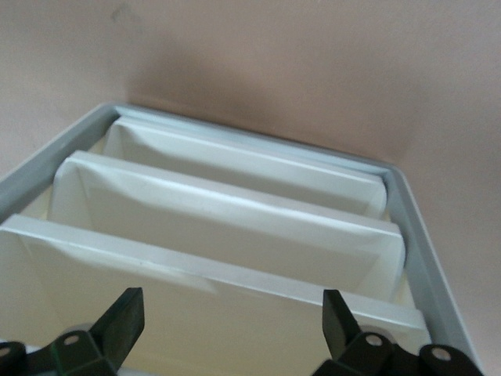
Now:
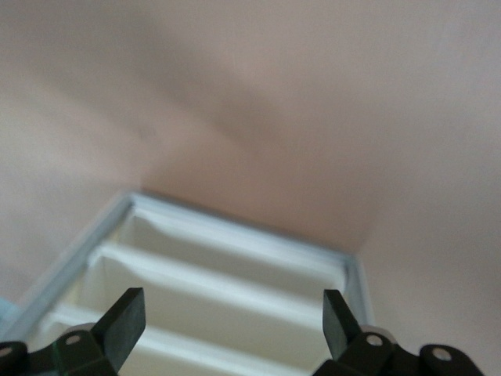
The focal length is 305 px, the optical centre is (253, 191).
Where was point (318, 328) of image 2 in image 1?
[356, 248]
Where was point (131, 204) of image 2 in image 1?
[115, 117]
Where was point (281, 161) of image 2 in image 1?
[296, 37]
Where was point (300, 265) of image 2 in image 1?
[326, 181]
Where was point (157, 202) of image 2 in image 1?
[147, 115]
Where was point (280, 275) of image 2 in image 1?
[303, 197]
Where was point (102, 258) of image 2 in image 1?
[78, 171]
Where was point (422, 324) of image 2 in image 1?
[477, 255]
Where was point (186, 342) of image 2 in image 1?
[182, 257]
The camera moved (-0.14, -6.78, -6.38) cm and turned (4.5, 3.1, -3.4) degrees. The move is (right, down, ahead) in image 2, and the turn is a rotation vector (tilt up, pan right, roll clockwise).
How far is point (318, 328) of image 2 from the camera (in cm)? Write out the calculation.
In image 1: (356, 248)
Lens distortion: small
Corrected for the turn = (356, 248) rotated by (-4.5, -3.1, 3.4) degrees = (335, 278)
Disparity in y = 278 - 328 = -50 px
Pixels from centre = 278 - 191 = 87 px
Depth = (focal length * move down - pixels from centre * move ahead) / disparity = (305 * (-6.78) - 87 * (-6.38)) / (-50) = (-2067.9 - (-555.06)) / (-50) = -1512.84 / (-50) = 30.3 cm
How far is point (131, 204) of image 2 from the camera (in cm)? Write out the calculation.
In image 1: (115, 117)
Lens distortion: small
Corrected for the turn = (115, 117) rotated by (-4.5, -3.1, 3.4) degrees = (101, 132)
Disparity in y = 132 - 204 = -72 px
Pixels from centre = 132 - 191 = -59 px
Depth = (focal length * move down - pixels from centre * move ahead) / disparity = (305 * (-6.78) - (-59) * (-6.38)) / (-72) = (-2067.9 - 376.42) / (-72) = -2444.32 / (-72) = 33.9 cm
